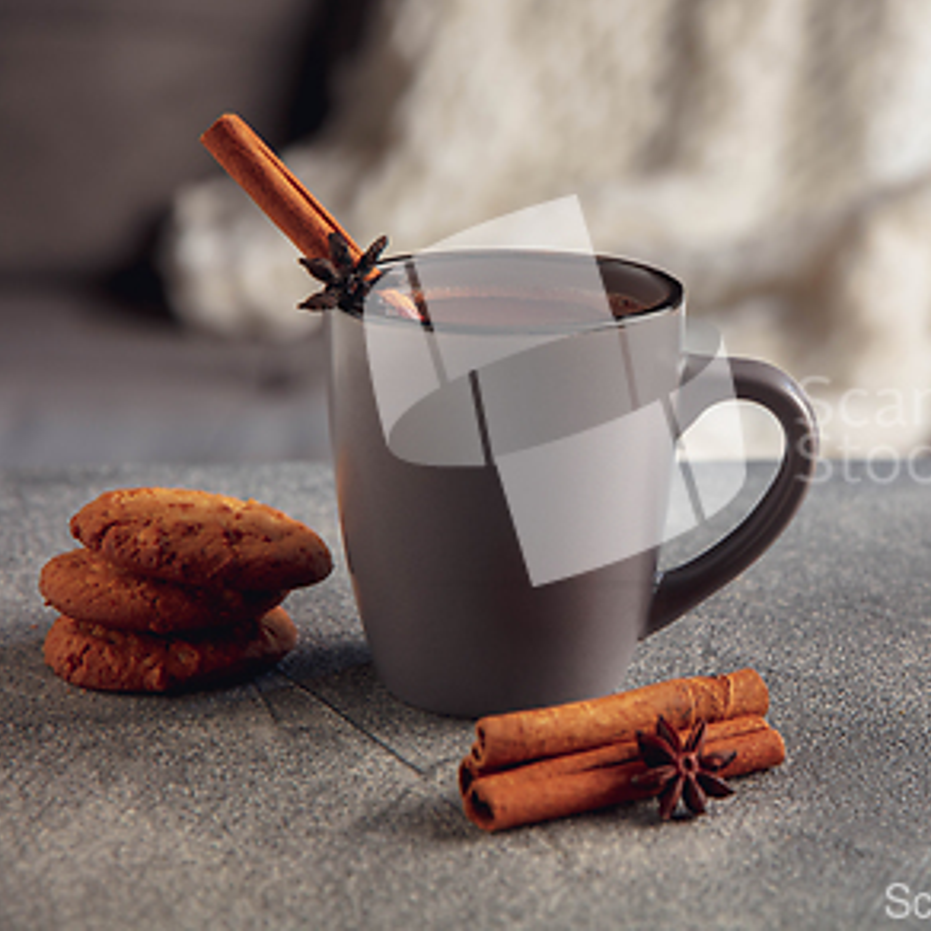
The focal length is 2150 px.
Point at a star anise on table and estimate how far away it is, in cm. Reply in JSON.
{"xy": [680, 769], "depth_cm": 48.3}
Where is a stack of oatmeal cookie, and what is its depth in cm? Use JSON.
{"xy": [176, 591], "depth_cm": 51.4}
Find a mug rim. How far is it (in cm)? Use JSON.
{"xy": [540, 256], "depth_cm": 52.9}
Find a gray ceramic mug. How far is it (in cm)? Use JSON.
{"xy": [470, 514], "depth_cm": 48.9}
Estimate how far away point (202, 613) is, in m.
0.515
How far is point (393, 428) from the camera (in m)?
0.488
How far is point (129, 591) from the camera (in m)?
0.513
